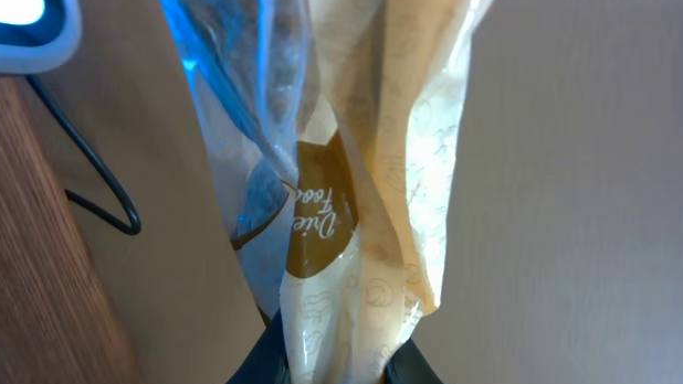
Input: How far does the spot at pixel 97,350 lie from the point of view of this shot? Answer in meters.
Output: 0.235 m
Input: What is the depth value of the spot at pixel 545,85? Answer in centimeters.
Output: 20.2 cm
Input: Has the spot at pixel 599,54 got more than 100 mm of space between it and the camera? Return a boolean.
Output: True
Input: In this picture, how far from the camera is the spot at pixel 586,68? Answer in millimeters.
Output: 200 mm
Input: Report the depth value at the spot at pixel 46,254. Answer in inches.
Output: 8.1 in
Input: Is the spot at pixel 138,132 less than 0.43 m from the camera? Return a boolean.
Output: True
